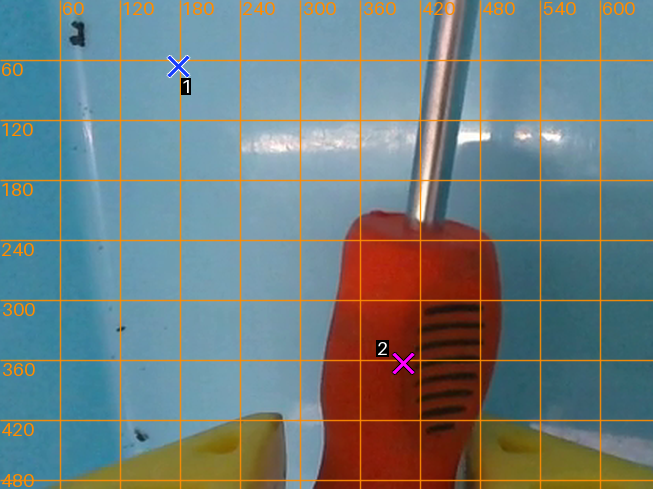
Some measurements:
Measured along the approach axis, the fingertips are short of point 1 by 2 in.
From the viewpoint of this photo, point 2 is 3 in away.
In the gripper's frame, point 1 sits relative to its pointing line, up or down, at 2 in up.
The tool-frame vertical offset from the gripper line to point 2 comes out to 1 in up.
